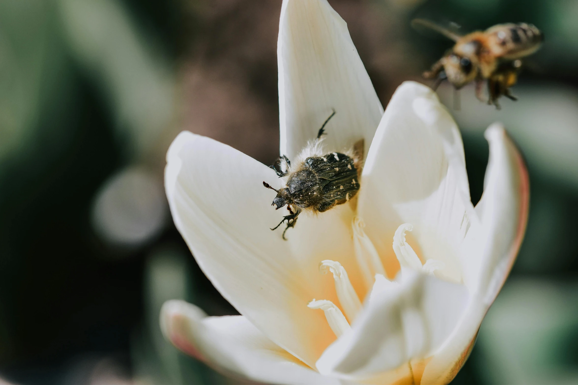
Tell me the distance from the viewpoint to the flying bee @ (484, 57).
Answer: 8.7 cm
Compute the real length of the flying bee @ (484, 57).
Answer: 1.3 cm
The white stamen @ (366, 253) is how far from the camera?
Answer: 9.9 cm
